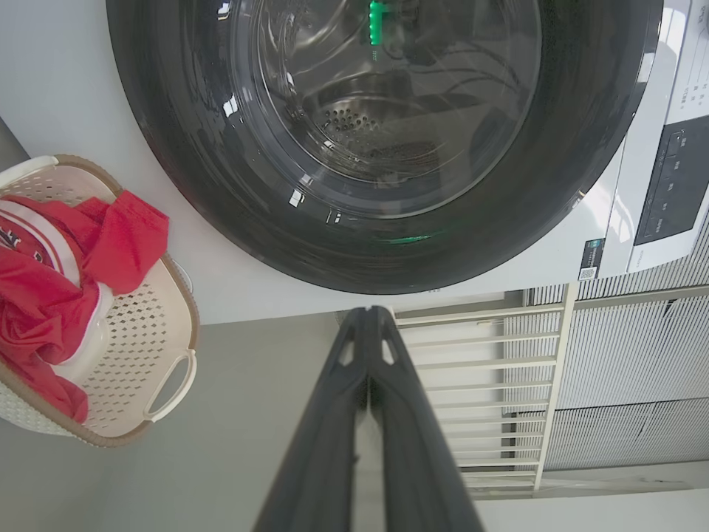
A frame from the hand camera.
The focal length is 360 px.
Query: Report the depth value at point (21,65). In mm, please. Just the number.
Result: 385
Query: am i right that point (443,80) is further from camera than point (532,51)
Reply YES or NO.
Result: YES
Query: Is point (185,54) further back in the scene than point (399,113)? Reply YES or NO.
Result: NO
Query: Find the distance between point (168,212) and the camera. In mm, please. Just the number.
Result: 461
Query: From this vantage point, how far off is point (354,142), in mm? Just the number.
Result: 452
